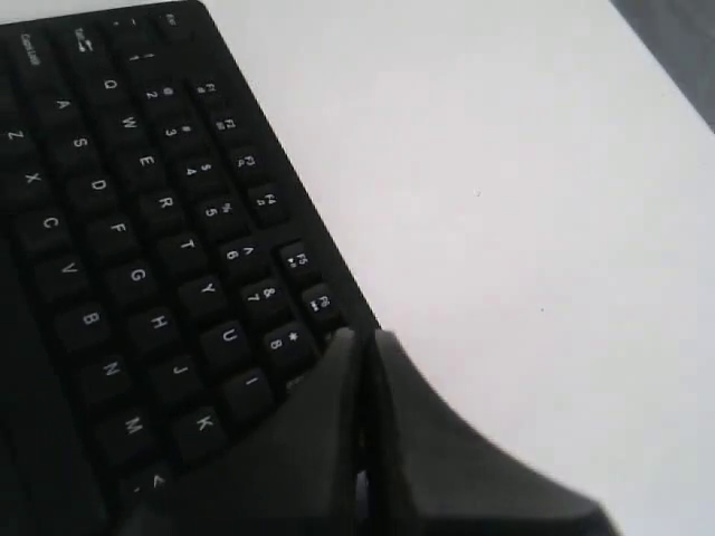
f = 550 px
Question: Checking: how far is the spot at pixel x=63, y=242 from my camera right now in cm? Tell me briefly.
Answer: Roughly 19.0cm from the viewpoint.

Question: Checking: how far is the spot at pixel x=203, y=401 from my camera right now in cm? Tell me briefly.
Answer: Roughly 18.3cm from the viewpoint.

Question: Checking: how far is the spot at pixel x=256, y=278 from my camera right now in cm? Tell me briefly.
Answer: Roughly 20.7cm from the viewpoint.

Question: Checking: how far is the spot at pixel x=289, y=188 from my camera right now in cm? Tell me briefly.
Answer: Roughly 23.1cm from the viewpoint.

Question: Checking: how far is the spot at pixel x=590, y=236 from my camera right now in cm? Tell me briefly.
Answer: Roughly 31.0cm from the viewpoint.

